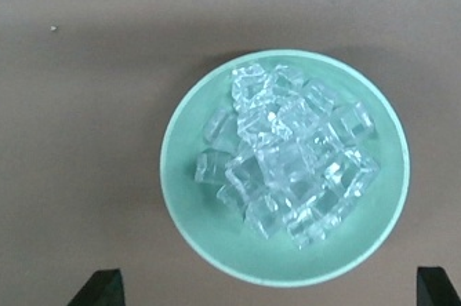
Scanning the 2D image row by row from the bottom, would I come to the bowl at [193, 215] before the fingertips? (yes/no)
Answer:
no
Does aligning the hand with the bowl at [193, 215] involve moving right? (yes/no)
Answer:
no
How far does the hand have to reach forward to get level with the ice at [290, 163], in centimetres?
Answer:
15.1
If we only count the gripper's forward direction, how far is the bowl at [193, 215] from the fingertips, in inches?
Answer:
5.5
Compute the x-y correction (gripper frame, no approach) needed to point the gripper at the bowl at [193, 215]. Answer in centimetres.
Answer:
5.2 to the left, 3.0 down
